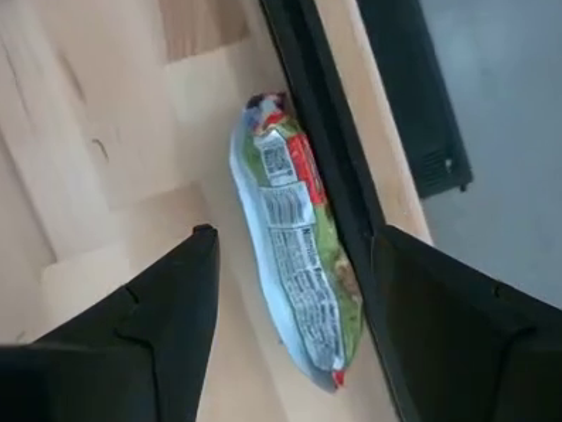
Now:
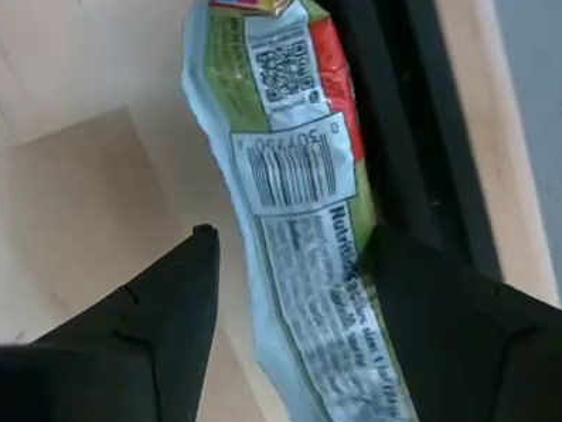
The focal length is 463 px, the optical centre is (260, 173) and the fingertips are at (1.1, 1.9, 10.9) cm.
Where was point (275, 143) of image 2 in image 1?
[274, 192]
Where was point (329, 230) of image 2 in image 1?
[301, 239]
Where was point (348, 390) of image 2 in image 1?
[317, 336]
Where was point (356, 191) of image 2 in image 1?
[315, 222]
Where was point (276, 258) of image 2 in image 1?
[278, 250]
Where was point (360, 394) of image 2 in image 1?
[324, 340]
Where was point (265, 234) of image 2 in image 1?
[272, 237]
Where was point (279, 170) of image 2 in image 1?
[277, 206]
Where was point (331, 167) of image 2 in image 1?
[300, 207]
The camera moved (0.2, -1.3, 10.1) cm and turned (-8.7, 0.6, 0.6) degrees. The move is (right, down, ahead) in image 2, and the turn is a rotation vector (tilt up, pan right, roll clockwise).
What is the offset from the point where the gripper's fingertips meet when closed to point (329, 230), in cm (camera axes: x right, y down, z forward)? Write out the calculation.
In image 1: (301, 239)
Lens distortion: small
Corrected for the turn = (301, 239) rotated by (8.7, -0.6, -0.6) degrees = (296, 168)
Shift in y = 168 - 230 = -62 px
Pixels from centre = 168 - 173 = -5 px
Depth = (focal length * move down - pixels from centre * move ahead) / shift = (463 * (-1.3) - (-5) * 10.1) / (-62) = (-601.9 - (-50.5)) / (-62) = -551.4 / (-62) = 8.9 cm
Right of the camera = (x - centre x) * depth / focal length = (329 - 260) * 8.9 / 463 = 1.3 cm
Down from the camera = (y - centre y) * depth / focal length = (230 - 173) * 8.9 / 463 = 1.1 cm
Offset = (right, down, depth) - fingertips = (1.3, 1.1, 8.9) - (1.1, 1.9, 10.9) = (0.2, -0.8, -2.0) cm
Would closing now pinch that exact spot? maybe
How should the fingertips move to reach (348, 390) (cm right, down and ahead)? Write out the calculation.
In image 1: (317, 336)
Lens distortion: small
Corrected for the turn = (317, 336) rotated by (8.7, -0.6, -0.6) degrees = (311, 260)
Shift in y = 260 - 390 = -130 px
Pixels from centre = 260 - 173 = 87 px
Depth = (focal length * move down - pixels from centre * move ahead) / shift = (463 * (-1.3) - 87 * 10.1) / (-130) = (-601.9 - 878.7) / (-130) = -1480.6 / (-130) = 11.4 cm
Right of the camera = (x - centre x) * depth / focal length = (348 - 260) * 11.4 / 463 = 2.2 cm
Down from the camera = (y - centre y) * depth / focal length = (390 - 173) * 11.4 / 463 = 5.3 cm
Offset = (right, down, depth) - fingertips = (2.2, 5.3, 11.4) - (1.1, 1.9, 10.9) = (1.1, 3.4, 0.5) cm
Would closing now pinch that exact spot? no
